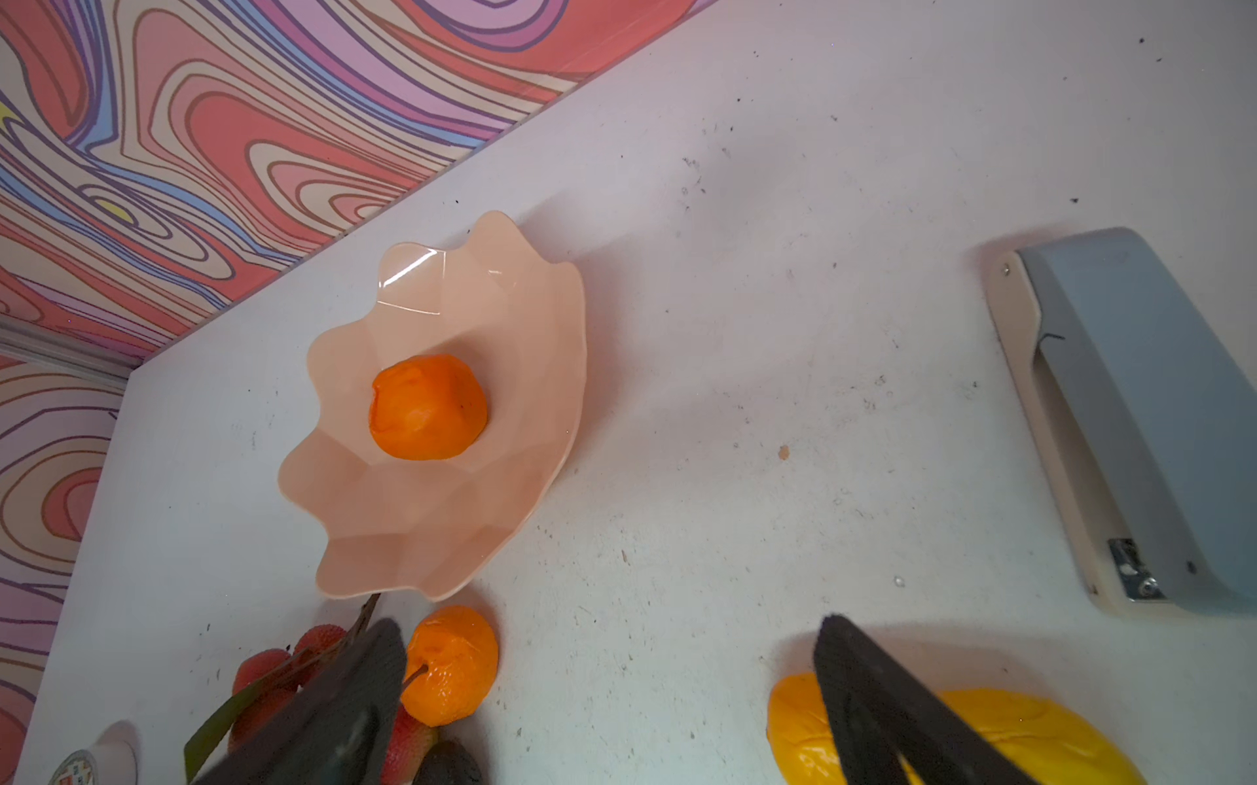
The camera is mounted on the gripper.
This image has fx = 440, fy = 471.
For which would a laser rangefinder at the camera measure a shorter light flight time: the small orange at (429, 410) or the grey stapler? The grey stapler
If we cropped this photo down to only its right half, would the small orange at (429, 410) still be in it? No
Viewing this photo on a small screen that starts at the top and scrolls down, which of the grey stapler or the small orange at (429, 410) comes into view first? The grey stapler
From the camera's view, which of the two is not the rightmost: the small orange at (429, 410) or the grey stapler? The small orange
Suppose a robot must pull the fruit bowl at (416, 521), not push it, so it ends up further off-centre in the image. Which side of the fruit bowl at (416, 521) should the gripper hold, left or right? Left
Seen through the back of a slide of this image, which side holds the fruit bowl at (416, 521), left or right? Right
